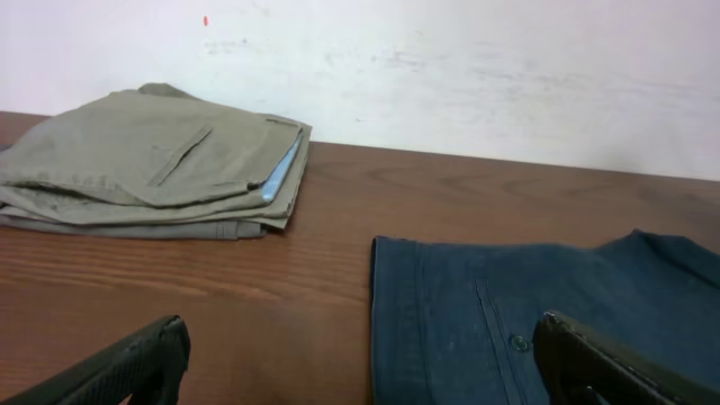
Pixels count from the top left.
Q: Sideways distance, fingertips to the navy fabric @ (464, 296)?
Options: left: 91 mm | right: 91 mm
A: right: 91 mm
Q: In the approach direction, what's the distance between the fingertips and the navy fabric?
Options: 186 mm | 114 mm | 70 mm | 302 mm
A: 186 mm
